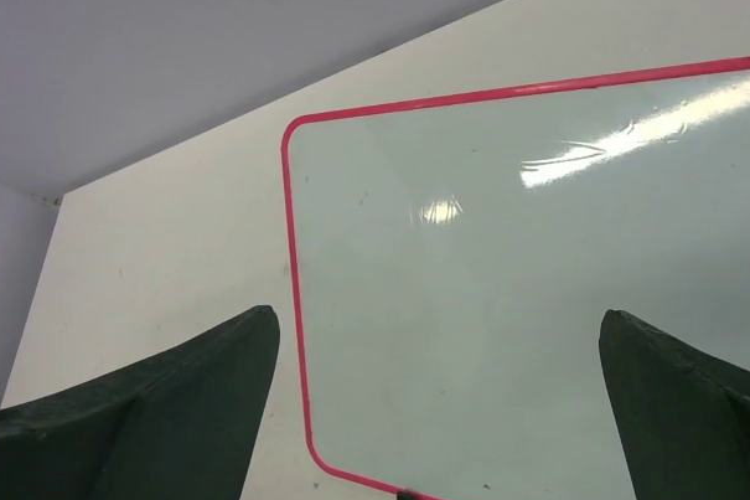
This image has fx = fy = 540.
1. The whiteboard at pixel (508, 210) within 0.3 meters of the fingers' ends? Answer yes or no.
Yes
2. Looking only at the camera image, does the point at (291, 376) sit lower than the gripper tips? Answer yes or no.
Yes
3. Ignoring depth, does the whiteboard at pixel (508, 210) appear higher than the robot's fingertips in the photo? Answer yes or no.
Yes
